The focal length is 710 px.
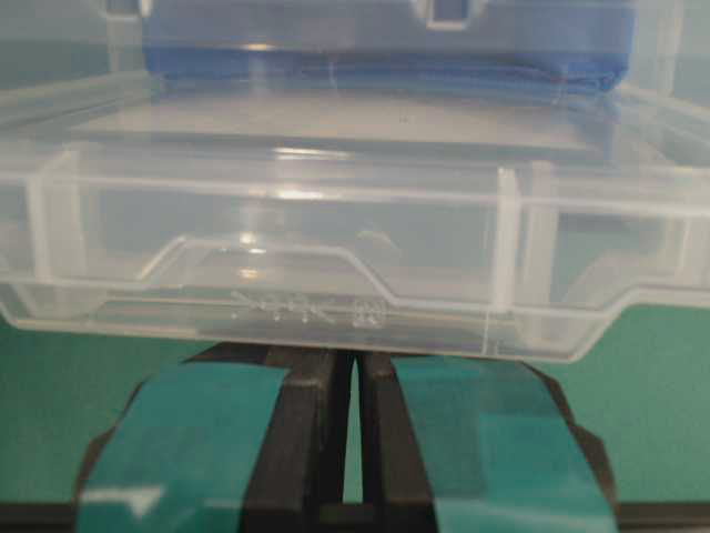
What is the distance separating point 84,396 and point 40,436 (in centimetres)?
3.0

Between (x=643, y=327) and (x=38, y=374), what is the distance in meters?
0.248

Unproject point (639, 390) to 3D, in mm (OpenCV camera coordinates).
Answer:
(115, 50, 272)

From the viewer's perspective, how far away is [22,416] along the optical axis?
308mm

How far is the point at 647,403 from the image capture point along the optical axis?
27.2cm

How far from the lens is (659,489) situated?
28.0 cm

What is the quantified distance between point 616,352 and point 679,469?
0.183 feet

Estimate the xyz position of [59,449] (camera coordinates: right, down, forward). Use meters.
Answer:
(-0.125, 0.083, 0.311)

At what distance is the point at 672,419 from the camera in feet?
0.895

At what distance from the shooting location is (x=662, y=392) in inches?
10.65

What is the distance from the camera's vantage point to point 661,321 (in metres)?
0.264

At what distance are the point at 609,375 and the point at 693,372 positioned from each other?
0.102ft

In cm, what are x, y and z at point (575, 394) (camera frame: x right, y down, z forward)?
(9.1, 5.2, 27.5)

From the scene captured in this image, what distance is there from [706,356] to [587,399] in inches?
1.83

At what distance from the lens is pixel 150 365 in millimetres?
295

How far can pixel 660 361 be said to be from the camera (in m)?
0.268

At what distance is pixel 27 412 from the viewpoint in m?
0.307
